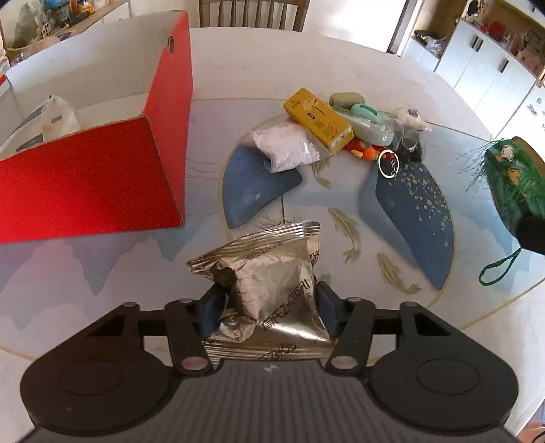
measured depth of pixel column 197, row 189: 21.3cm.
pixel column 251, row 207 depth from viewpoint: 21.0cm.
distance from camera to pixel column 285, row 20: 85.1cm.
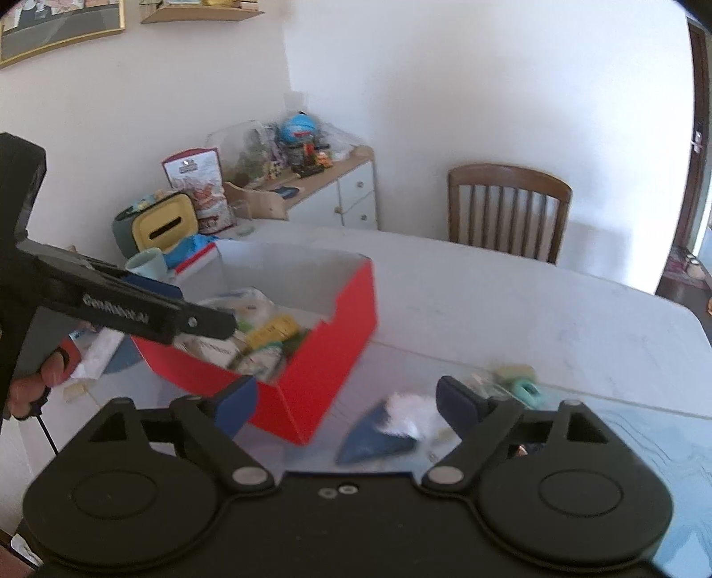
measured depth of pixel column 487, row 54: 83.0cm.
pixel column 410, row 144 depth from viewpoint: 117.5cm.
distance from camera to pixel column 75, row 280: 11.5cm.
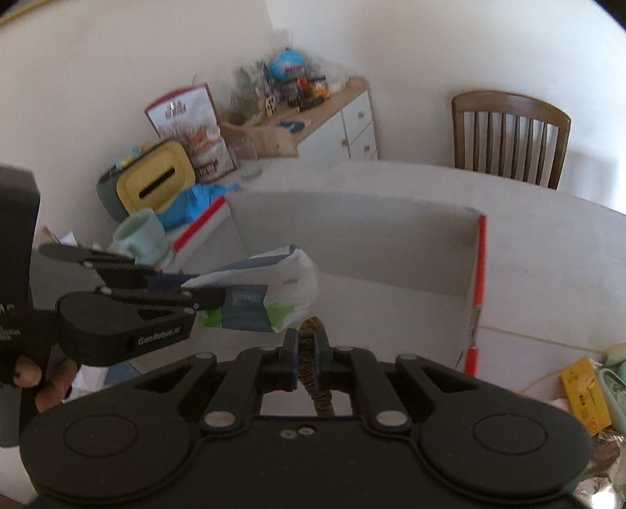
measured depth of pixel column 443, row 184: 42.6cm.
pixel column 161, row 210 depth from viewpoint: 53.9cm.
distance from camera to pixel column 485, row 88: 75.4cm.
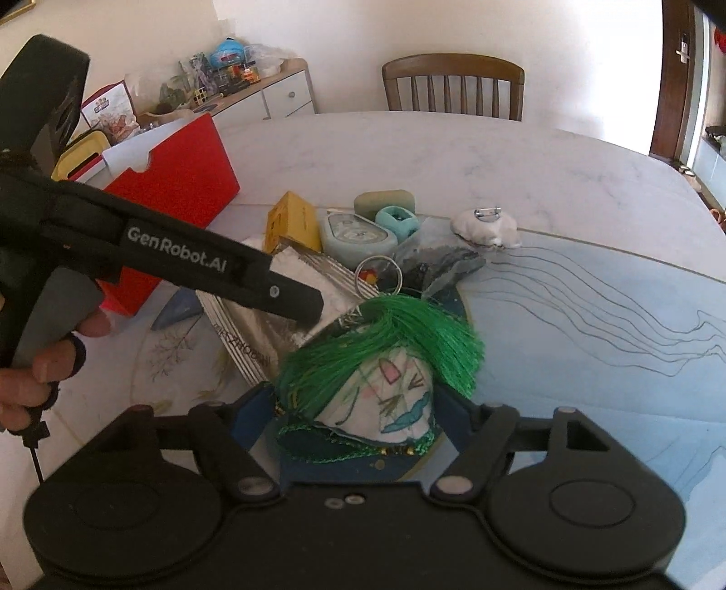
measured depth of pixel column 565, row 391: 16.0cm.
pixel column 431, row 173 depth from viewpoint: 33.4cm.
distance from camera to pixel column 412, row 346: 14.2cm.
